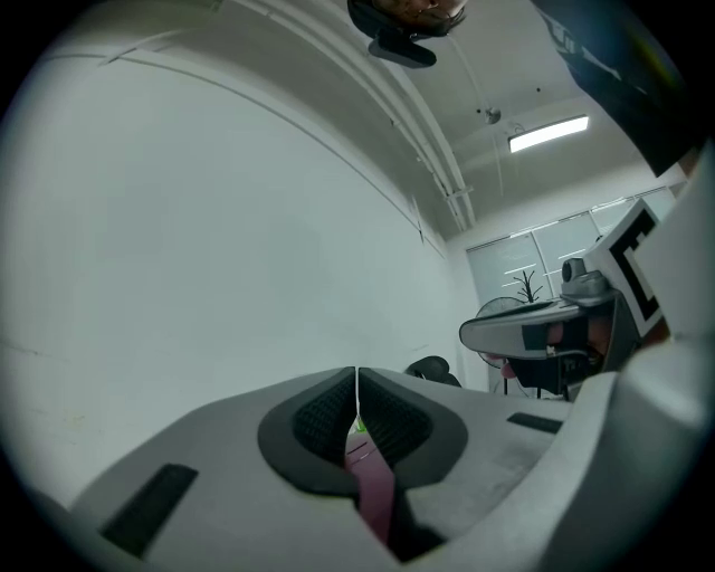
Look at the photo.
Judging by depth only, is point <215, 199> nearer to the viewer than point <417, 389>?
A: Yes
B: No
B
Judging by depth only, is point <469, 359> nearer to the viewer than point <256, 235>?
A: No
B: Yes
A
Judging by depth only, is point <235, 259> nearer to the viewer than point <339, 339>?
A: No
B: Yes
B
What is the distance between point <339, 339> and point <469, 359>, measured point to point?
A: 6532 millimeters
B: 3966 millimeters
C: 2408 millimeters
C
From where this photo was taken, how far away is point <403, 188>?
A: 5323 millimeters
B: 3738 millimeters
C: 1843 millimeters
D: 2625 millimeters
C
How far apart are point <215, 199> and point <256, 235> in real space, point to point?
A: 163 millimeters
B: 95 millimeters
A
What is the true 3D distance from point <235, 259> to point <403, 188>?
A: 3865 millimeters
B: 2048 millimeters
B
